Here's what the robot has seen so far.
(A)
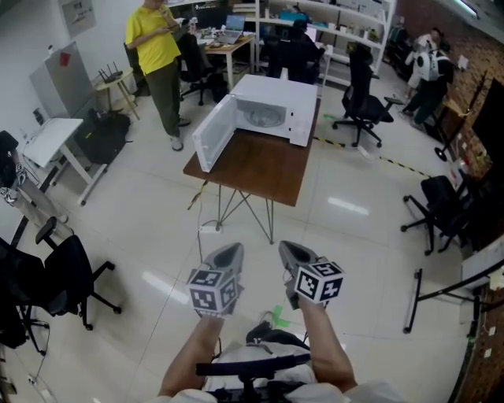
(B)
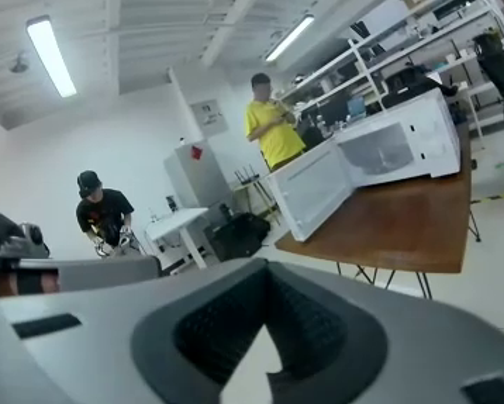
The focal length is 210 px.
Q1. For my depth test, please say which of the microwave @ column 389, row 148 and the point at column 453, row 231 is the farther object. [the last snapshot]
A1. The microwave @ column 389, row 148.

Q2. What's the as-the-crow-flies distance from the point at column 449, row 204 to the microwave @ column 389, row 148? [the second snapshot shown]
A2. About 33.1 cm.

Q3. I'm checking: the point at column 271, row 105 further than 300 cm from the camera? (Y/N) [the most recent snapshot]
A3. N.

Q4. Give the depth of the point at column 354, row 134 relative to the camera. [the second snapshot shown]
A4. About 72.2 cm.

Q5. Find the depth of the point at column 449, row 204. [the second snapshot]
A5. About 43.1 cm.

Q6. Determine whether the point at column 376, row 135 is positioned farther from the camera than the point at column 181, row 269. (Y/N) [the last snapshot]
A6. N.

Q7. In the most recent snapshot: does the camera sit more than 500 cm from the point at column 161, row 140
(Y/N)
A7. N.

